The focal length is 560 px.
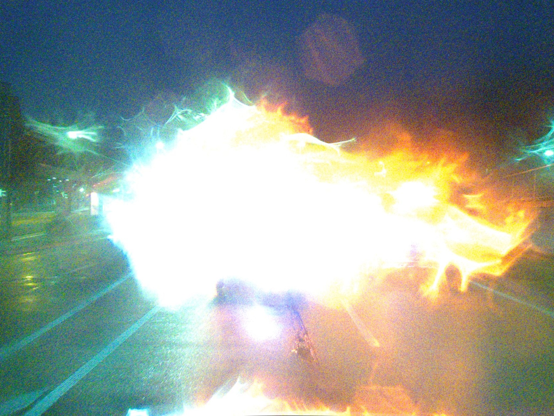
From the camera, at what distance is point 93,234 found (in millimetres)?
26460

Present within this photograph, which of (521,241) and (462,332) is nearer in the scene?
(462,332)

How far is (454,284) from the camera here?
10610 millimetres

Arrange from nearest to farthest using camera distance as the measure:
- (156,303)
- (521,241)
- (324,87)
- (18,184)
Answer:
(156,303), (521,241), (18,184), (324,87)

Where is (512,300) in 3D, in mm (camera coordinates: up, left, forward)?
(-1418, -3794, 8922)

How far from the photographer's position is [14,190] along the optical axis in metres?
23.6

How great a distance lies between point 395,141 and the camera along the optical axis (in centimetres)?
5399

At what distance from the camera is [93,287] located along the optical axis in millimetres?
10142

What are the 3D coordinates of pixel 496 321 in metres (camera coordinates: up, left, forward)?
(-1.42, -2.88, 7.28)

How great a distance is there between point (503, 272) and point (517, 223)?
8.44 metres

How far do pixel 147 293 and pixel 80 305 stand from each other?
156cm

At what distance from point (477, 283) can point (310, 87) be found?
1795 inches

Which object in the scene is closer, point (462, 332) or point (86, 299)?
point (462, 332)

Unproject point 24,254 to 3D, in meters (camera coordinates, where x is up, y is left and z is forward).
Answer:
(-1.35, 7.66, 17.16)

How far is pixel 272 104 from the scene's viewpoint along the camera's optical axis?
54778 millimetres

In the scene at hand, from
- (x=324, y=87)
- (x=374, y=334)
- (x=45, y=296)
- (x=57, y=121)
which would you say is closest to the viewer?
(x=374, y=334)

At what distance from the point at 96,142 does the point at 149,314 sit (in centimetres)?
4332

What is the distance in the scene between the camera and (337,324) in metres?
7.19

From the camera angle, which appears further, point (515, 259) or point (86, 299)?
point (515, 259)

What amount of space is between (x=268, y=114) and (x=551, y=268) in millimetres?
44571

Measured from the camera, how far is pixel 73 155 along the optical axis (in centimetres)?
3340

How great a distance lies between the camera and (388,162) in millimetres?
53573

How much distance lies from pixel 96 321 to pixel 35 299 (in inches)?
95.7
